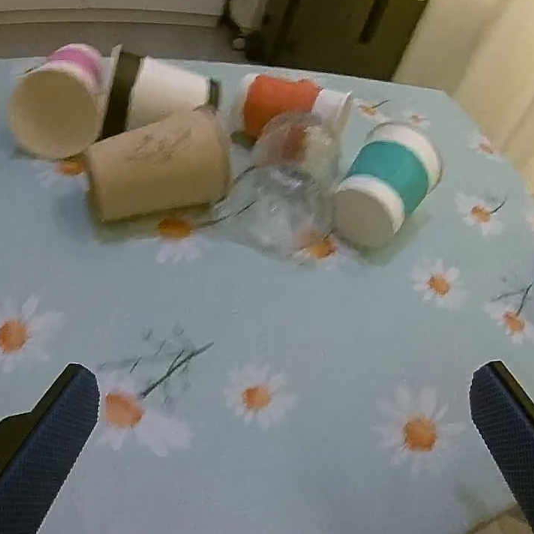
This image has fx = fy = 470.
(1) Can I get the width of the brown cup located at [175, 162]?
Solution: 2.2 inches
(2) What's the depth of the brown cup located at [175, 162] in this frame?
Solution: 11.0 inches
